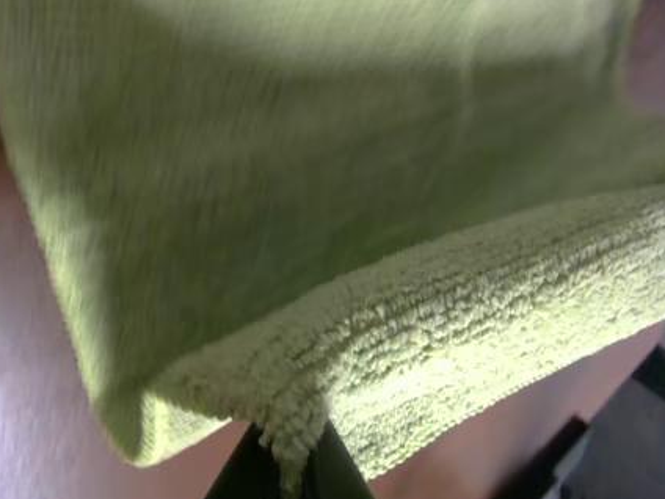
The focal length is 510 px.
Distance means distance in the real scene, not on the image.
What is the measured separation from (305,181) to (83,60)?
7.3cm

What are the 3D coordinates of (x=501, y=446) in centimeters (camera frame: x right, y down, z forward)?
(14.2, 16.7, 44.4)

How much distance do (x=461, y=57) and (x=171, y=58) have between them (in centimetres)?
11.8

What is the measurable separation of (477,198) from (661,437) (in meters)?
3.346

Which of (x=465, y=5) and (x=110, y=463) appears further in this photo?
(x=465, y=5)

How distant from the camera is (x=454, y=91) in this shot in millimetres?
196

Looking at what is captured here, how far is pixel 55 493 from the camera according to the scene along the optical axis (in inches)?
5.21

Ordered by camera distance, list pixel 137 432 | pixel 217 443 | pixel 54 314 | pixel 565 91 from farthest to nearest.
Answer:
pixel 565 91 → pixel 217 443 → pixel 137 432 → pixel 54 314

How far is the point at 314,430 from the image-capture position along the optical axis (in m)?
0.080

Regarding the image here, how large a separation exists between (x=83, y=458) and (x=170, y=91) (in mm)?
102

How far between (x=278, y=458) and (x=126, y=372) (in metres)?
0.074

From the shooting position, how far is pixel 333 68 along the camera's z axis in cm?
14.9

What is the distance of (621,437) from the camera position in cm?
300.9

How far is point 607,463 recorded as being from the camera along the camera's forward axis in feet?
10.062

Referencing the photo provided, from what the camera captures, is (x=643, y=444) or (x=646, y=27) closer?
(x=646, y=27)

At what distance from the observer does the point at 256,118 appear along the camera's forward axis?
0.136 meters

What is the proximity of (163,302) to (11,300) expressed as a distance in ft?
0.123

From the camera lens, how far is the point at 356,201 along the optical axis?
175 mm

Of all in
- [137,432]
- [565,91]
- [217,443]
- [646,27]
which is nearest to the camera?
[137,432]

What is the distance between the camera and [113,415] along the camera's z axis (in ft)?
0.435

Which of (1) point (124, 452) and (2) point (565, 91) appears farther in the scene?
(2) point (565, 91)

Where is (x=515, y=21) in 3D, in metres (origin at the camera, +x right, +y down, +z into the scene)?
(0.072, -0.090, 0.208)

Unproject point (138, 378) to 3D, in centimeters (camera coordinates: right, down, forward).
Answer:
(-5.3, 3.5, 13.3)
